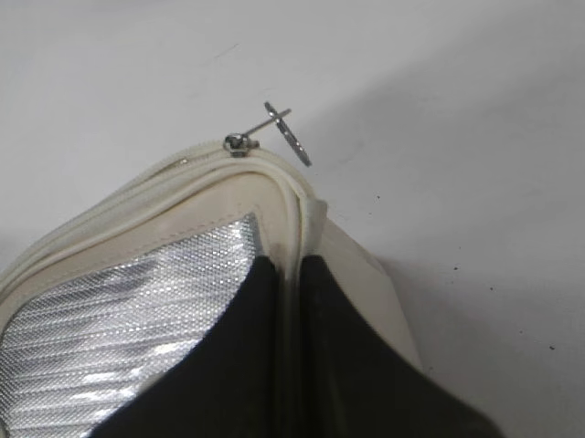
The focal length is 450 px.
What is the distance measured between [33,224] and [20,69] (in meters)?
0.194

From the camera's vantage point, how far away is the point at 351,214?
0.840 ft

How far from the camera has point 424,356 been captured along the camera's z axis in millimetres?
212

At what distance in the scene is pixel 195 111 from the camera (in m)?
0.336

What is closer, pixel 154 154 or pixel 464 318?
pixel 464 318

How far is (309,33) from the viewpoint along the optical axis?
0.331 meters

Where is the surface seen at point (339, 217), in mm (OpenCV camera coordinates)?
(26, 9, 258)

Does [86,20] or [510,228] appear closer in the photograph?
[510,228]

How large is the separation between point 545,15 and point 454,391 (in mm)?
219

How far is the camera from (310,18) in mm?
337

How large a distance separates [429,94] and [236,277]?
181mm

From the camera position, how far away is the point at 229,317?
3.47 inches

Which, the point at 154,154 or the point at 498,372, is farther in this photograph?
the point at 154,154

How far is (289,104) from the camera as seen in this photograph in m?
0.308

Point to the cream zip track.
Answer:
(138, 195)

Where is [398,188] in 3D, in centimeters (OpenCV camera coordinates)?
(5.9, -0.8, 25.3)

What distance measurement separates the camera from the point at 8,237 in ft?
1.123

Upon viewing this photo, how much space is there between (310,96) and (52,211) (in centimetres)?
21.0
